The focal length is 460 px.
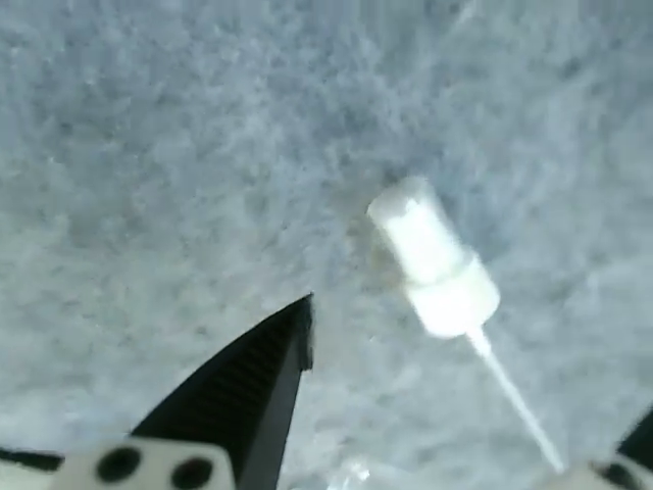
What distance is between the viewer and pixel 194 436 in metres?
0.084

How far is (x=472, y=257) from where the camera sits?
13.1 cm

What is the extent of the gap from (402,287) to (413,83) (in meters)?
0.062

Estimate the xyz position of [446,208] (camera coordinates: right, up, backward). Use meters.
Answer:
(0.034, 0.010, -0.131)

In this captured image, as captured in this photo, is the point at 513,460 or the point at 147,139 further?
the point at 513,460

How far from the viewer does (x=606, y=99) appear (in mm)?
113

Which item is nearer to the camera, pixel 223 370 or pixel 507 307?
pixel 223 370

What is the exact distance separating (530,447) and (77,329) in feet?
0.573

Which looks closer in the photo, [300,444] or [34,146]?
[34,146]

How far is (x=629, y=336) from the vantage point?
5.76 inches

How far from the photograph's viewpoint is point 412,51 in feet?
0.367

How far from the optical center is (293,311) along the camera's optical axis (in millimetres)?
127

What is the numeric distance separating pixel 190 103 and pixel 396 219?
0.209 feet

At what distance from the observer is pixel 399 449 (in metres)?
0.184

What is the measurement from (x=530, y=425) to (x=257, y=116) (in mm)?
144

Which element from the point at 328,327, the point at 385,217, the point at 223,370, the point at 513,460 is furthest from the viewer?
the point at 513,460

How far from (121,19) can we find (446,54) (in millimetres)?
81

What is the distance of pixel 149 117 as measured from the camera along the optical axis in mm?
127

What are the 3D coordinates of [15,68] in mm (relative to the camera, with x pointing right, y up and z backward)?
(-84, 48, -124)

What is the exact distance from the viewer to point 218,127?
126 mm

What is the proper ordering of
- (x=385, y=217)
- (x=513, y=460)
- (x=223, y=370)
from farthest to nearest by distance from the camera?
(x=513, y=460)
(x=385, y=217)
(x=223, y=370)

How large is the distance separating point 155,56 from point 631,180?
0.420 ft

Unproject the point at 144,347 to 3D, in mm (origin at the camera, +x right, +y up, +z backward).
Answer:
(-67, -38, -170)
